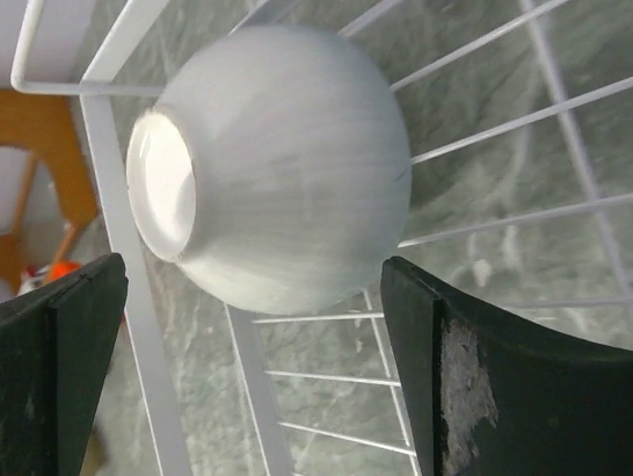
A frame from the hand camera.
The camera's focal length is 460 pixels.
Prompt: Would you mind estimating how wide the plain white bowl is, in inches? Number only.
Response: 4.1

Prompt: How far away from the viewer does the plain white bowl sit, in inches? Number only.
Response: 5.4

